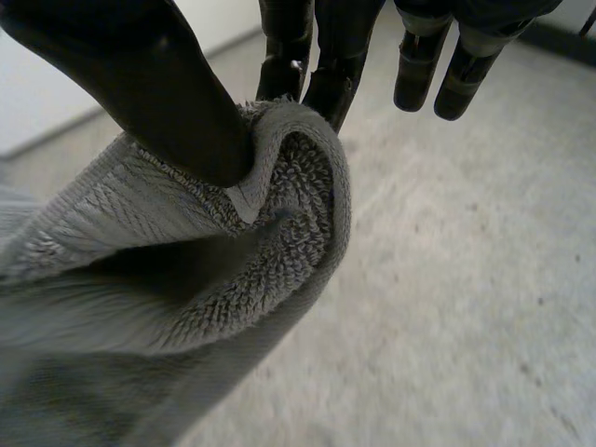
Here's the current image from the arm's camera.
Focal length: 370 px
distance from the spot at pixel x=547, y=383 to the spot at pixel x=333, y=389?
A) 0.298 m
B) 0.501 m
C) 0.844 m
A

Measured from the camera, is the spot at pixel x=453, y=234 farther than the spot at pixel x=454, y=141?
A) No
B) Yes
A

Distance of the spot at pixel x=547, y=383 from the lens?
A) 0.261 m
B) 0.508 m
B

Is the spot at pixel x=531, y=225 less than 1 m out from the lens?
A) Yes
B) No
A

